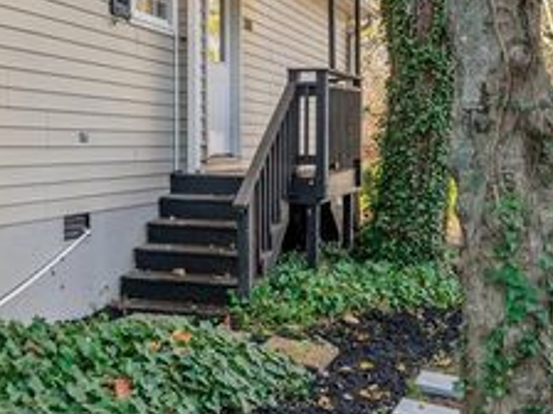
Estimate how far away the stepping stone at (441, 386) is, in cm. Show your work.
Edge pixels: (414, 379), (461, 389)
Actual size ≈ 29.7 cm
Size in the image = sqrt((461 - 414)^2 + (389 - 379)^2) = 48 px
Focal length ≈ 820 px
Depth = focal length * actual size / size in the image = 820 * 29.7 / 48 = 507.4 cm
